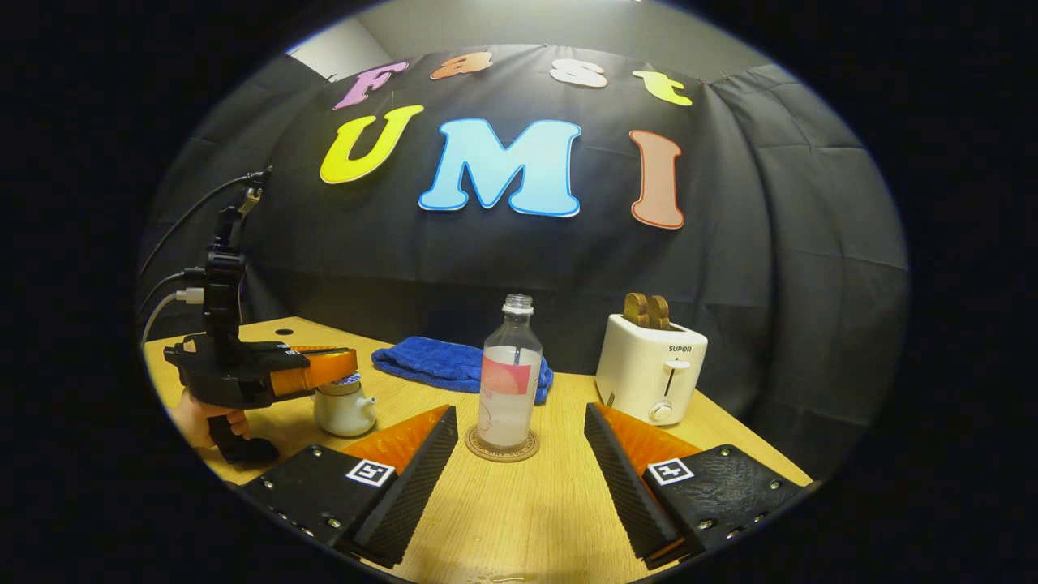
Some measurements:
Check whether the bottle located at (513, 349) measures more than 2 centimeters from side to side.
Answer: yes
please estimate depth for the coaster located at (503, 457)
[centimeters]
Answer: 23.6 centimeters
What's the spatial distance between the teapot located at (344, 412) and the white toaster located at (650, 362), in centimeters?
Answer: 36.8 centimeters
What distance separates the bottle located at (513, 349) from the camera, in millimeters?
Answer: 224 millimeters
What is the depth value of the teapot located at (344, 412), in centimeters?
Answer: 20.5 centimeters
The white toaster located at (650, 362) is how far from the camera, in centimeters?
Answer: 28.7 centimeters
